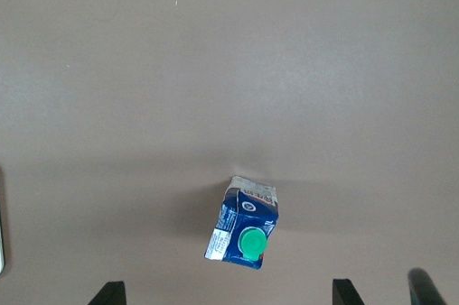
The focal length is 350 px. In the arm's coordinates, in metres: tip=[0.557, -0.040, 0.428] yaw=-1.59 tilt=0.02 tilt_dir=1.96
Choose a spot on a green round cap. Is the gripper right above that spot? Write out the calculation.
Green round cap: pixel (253, 242)
Where the gripper would land: (247, 162)
Error right in the image ≈ 0.009 m
Error up in the image ≈ -0.065 m
Image right, in the arm's axes = (cos(yaw), sin(yaw)) = (cos(-1.59), sin(-1.59)) = (-0.019, -1.000)
Image up, in the arm's axes = (-sin(yaw), cos(yaw)) = (1.000, -0.019)
Move = error right × image right + error up × image up = 0.009 × (-0.019, -1.000) + (-0.065) × (1.000, -0.019) = (-0.065, -0.008) m
New position = tip + move = (0.557, -0.040) + (-0.065, -0.008) = (0.492, -0.048) m
Length of the move = √((-0.065)² + (-0.008)²) = 0.065 m
Lined up (within 0.02 m)? 0.065 ≥ 0.02, so no
